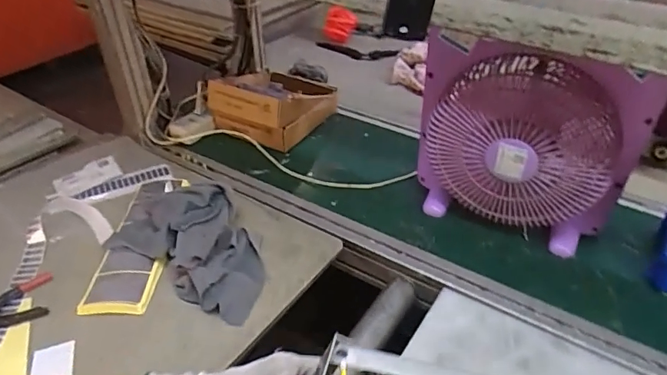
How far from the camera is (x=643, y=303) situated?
2.226 ft

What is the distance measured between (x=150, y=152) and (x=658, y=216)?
950 millimetres

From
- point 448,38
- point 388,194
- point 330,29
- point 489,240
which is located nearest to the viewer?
point 448,38

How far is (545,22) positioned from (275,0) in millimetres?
973

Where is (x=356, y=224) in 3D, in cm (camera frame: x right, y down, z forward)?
(3.8, 6.1, 78.8)

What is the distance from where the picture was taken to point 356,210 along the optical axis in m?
0.81

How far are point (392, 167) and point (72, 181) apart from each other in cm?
56.9

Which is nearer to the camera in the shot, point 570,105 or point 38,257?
point 570,105

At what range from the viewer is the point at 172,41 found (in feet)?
4.38

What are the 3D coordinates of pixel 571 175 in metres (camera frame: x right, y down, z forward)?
(0.327, -0.016, 0.640)

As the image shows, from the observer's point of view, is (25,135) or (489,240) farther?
(25,135)

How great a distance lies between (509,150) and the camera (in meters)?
0.64

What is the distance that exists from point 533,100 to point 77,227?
2.330 ft

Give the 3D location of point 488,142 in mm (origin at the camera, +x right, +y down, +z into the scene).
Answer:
(219, -63, 666)

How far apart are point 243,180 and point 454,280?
41.6 centimetres

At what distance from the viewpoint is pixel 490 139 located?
2.173ft

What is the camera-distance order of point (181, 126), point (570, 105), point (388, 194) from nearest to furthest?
point (570, 105) → point (388, 194) → point (181, 126)

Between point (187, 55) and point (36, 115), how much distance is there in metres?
0.47

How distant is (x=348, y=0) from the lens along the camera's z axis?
1.959 feet

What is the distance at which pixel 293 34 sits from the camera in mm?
1474

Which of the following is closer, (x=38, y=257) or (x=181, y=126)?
(x=38, y=257)

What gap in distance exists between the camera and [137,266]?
2.286 feet

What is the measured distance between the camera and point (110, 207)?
2.761 feet
